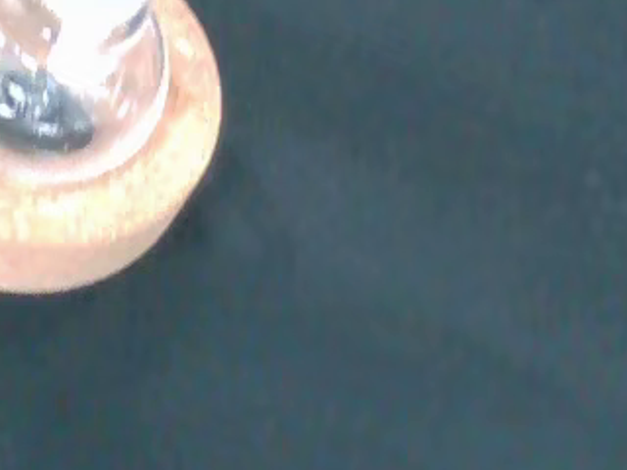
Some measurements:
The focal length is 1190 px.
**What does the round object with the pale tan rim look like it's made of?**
Possibly wood, with a shiny inside

**Checking: how far is the spot at (53, 65) from my camera right now (m)?**
Approx. 0.246 m

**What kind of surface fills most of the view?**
A plain, dark blue-grey surface

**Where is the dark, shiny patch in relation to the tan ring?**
Inside the ring

**How far is the spot at (53, 65) located from the surface at (396, 177) (m)?**
Approx. 0.109 m

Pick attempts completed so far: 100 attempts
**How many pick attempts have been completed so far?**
So far, 100 pick attempts have been completed.

